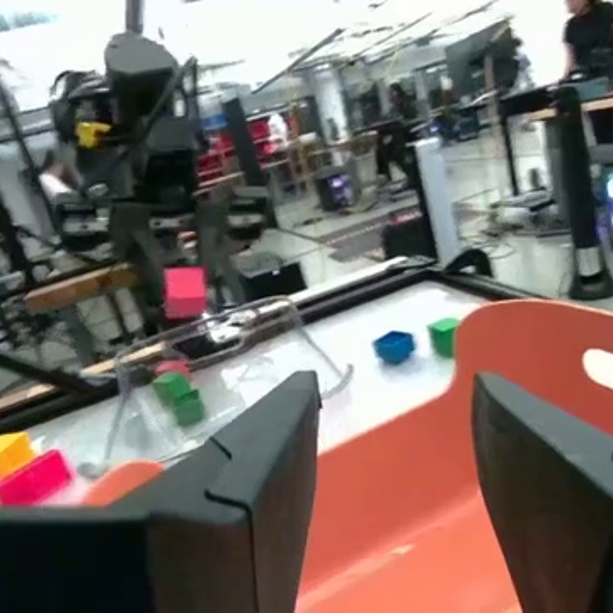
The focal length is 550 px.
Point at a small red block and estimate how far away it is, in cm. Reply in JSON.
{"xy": [183, 280], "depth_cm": 44.0}
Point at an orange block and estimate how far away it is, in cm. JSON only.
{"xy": [2, 457], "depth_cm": 56.1}
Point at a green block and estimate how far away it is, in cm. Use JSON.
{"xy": [440, 329], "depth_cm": 56.5}
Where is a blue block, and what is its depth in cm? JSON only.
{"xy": [395, 346], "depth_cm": 57.9}
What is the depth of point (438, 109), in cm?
467.5
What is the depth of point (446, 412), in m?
0.34
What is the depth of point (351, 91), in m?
4.64
